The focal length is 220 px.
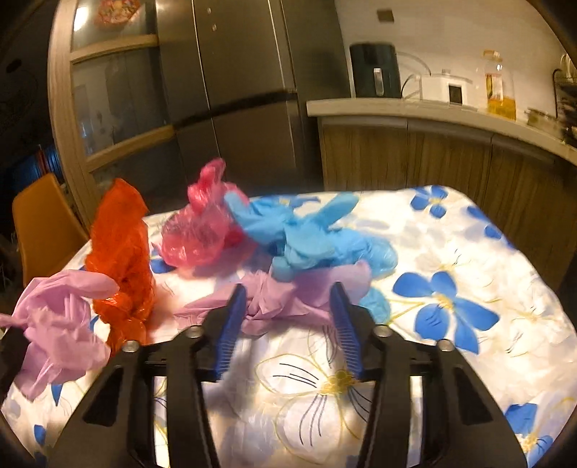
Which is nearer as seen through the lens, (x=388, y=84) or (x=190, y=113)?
(x=388, y=84)

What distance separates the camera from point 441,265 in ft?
0.607

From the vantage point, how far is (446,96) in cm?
55.6

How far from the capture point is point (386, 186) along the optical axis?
703 millimetres

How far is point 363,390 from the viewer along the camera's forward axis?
0.096 m

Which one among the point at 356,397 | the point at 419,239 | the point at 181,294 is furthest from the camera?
the point at 419,239

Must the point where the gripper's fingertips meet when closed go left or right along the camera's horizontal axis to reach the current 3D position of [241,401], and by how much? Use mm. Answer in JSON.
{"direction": "left", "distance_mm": 27}

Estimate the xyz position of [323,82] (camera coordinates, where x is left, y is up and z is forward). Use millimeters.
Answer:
(-148, 627, 745)

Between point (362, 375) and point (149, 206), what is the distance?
1.249m

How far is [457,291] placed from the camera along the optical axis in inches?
5.86

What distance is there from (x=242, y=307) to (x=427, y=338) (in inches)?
4.66

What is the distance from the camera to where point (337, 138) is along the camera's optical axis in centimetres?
70.7

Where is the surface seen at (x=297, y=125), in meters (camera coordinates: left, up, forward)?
(-0.035, 0.360, 0.664)

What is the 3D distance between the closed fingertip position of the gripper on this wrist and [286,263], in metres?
0.020

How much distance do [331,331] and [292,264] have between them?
0.053 metres

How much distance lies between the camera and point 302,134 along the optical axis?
69.4 cm

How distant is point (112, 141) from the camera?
0.761 metres

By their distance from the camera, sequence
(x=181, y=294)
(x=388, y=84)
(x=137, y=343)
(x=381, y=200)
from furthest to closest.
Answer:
(x=388, y=84), (x=381, y=200), (x=181, y=294), (x=137, y=343)

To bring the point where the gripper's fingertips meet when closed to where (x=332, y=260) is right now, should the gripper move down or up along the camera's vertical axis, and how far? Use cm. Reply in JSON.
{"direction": "up", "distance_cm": 2.1}

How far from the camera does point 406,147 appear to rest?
0.591 metres

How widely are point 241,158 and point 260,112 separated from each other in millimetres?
207

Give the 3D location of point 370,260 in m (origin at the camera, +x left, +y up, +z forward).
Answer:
(-0.066, -0.020, 0.169)

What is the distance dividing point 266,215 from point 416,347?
141 millimetres

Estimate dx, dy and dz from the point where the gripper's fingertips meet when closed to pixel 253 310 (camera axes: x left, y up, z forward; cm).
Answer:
(2.3, -1.2, 0.8)

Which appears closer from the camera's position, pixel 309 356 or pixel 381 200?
pixel 309 356

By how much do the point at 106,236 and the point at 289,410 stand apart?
148 millimetres
